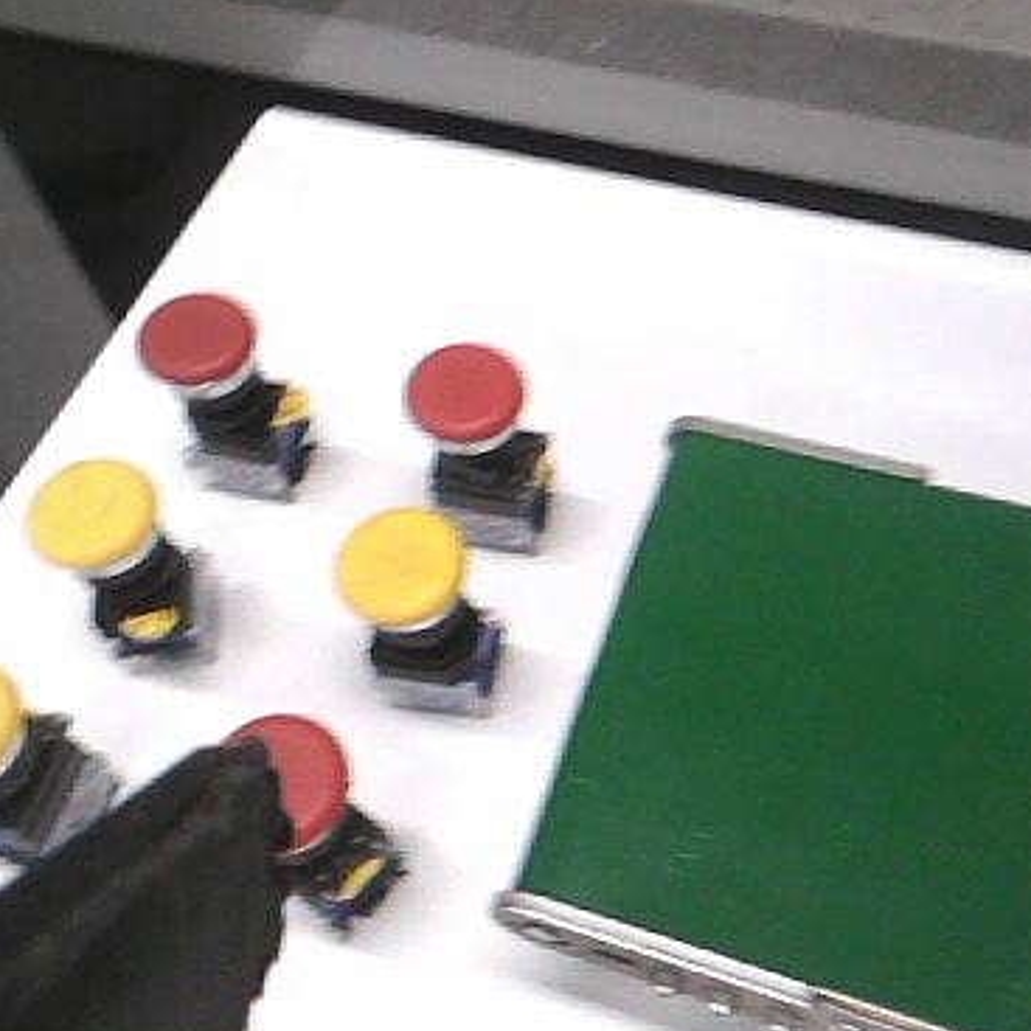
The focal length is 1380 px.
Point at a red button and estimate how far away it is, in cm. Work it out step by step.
Position in the image: (198, 341)
Opposite edges: (139, 339), (254, 339)
Apparent size = 254 - 139 = 115 px
Physical size ≈ 3.6 cm
Distance from the camera = focal length * physical size / apparent size = 1380 * 3.6 / 115 = 43.2 cm
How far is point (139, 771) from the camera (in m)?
0.436
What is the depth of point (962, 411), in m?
0.504
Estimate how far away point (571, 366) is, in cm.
52.2
